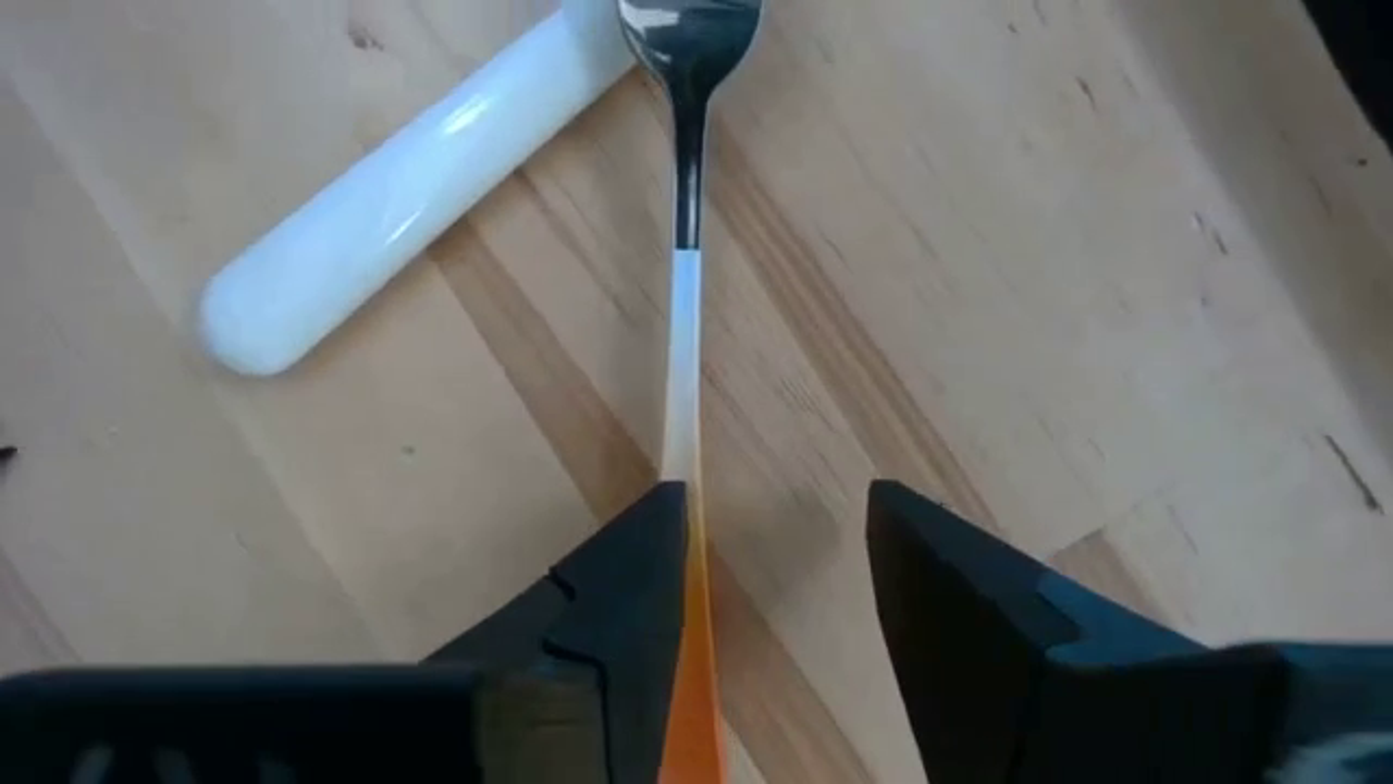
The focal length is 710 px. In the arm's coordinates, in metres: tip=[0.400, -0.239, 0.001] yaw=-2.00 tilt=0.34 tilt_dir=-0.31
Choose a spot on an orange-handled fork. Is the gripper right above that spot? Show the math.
Orange-handled fork: at (684, 371)
Going straight down, the gripper lands at: (776, 504)
Error right in the picture ~ -0.014 m
Error up in the picture ~ 0.022 m
Picture right, in the arm's axes = (cos(yaw), sin(yaw)) = (cos(-2.00), sin(-2.00)) = (-0.416, -0.909)
Picture up, in the arm's axes = (-sin(yaw), cos(yaw)) = (0.909, -0.416)
Move = error right * picture right + error up * picture up = -0.014 * (-0.416, -0.909) + 0.022 * (0.909, -0.416) = (0.026, 0.004) m
New position = tip + move = (0.400, -0.239) + (0.026, 0.004) = (0.426, -0.235) m
Length of the move = sqrt(0.026**2 + 0.004**2) = 0.026 m
Lined up (within 0.02 m)? 0.026 >= 0.02, so no
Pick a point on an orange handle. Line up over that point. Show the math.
Orange handle: at (693, 708)
Going straight down, the gripper lands at: (776, 504)
Error right in the picture ~ -0.013 m
Error up in the picture ~ -0.034 m
Picture right, in the arm's axes = (cos(yaw), sin(yaw)) = (cos(-2.00), sin(-2.00)) = (-0.416, -0.909)
Picture up, in the arm's axes = (-sin(yaw), cos(yaw)) = (0.909, -0.416)
Move = error right * picture right + error up * picture up = -0.013 * (-0.416, -0.909) + (-0.034) * (0.909, -0.416) = (-0.025, 0.026) m
New position = tip + move = (0.400, -0.239) + (-0.025, 0.026) = (0.375, -0.213) m
Length of the move = sqrt((-0.025)**2 + 0.026**2) = 0.036 m
Lined up before moving (within 0.02 m)? 0.036 >= 0.02, so no
